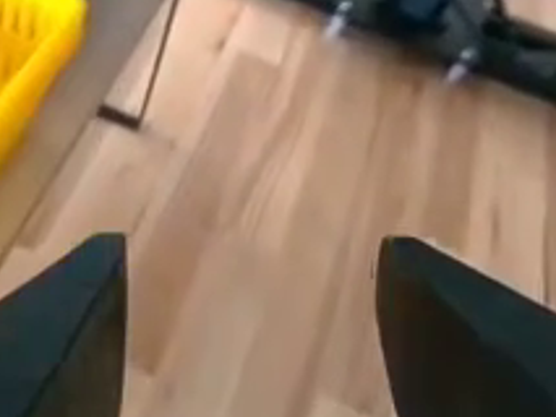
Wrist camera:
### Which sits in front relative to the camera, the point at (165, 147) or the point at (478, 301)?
point at (478, 301)

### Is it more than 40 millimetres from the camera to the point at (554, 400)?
yes

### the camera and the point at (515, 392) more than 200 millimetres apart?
no

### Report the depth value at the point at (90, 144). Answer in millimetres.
553

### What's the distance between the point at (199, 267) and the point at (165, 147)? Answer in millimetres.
97

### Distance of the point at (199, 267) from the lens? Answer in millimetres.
522

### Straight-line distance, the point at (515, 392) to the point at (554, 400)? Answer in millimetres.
6

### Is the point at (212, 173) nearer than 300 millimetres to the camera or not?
no

